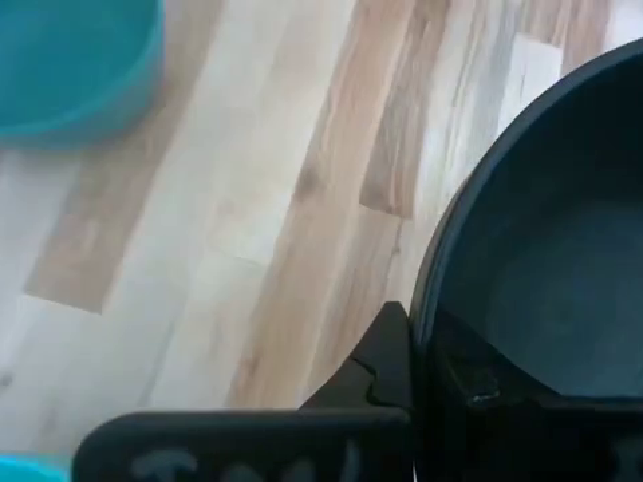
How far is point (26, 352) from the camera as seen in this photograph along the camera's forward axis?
0.265 m

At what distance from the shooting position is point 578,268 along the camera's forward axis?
125mm

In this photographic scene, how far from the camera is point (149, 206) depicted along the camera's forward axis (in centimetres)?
29.0

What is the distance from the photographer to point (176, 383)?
0.878 feet

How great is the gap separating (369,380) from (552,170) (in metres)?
0.088

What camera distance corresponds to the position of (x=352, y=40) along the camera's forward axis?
1.083ft

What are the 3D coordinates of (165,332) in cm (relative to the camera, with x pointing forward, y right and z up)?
(27.4, -9.4, -5.6)

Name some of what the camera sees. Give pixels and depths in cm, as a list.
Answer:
- bowl (587,288): 12.5 cm

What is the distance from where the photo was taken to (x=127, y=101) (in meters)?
0.245

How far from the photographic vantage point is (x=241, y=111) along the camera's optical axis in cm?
30.9

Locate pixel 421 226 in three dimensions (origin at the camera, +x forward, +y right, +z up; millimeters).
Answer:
(302, 71, 10)

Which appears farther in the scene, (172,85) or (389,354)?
(172,85)

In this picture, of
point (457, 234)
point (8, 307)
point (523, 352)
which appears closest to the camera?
point (457, 234)

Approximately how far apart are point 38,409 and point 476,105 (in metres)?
0.351

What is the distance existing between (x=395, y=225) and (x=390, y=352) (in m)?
0.231

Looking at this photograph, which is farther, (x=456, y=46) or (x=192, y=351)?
(x=456, y=46)

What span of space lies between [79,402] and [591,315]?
0.881ft

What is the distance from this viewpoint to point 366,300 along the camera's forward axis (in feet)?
0.944
